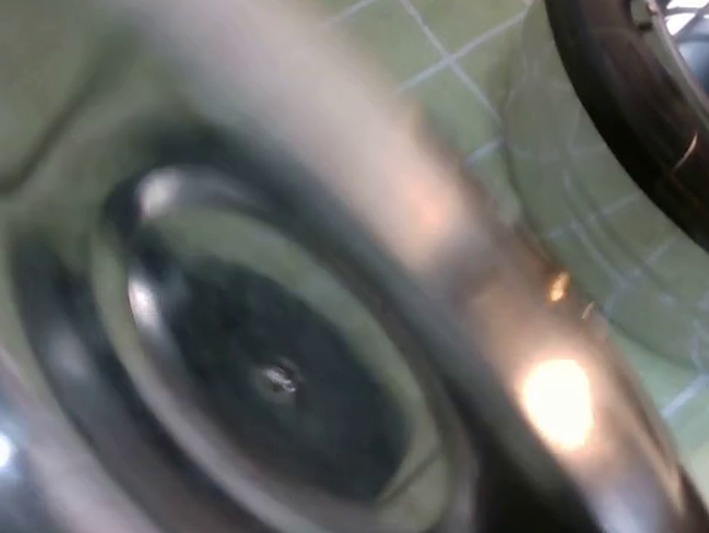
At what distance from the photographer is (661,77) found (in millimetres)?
244

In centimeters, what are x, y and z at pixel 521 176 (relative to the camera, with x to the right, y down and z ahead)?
(6.8, -3.6, 36.2)

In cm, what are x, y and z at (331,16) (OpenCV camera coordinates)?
(-1.0, -11.1, 39.4)

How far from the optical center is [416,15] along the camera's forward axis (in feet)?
1.33

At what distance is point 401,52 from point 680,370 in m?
0.18

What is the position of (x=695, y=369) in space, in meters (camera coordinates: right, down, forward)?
(0.137, 0.041, 0.367)

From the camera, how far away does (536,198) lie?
0.35 meters

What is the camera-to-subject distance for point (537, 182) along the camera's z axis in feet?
1.13

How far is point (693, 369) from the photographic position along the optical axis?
368 mm

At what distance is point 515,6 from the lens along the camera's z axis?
41.9 centimetres

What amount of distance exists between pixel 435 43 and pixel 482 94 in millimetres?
33

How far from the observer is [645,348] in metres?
0.37

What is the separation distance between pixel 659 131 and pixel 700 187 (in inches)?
0.71

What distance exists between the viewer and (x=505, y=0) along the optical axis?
41.9 cm

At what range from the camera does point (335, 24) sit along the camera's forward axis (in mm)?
393

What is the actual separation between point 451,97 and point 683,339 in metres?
0.14

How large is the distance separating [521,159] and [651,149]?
0.12 metres
